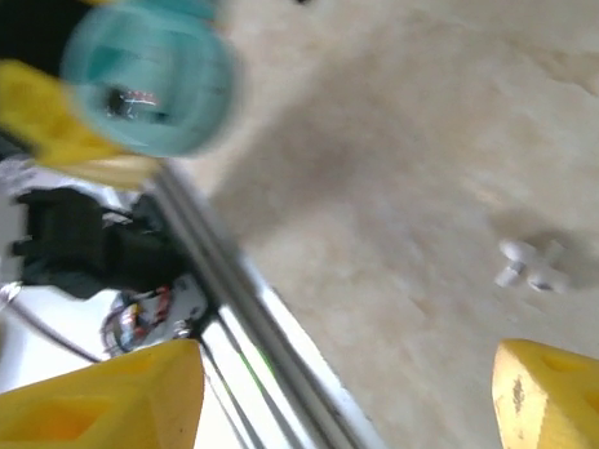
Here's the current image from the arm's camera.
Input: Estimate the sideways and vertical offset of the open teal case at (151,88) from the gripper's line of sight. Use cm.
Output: 5.1 left; 3.5 up
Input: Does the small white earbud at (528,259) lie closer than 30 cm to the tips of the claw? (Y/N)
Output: Y.
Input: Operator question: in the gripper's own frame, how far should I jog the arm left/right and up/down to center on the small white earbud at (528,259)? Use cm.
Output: 11.2 right; 10.9 down
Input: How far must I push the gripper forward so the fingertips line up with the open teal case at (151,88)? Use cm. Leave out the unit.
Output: 6.0
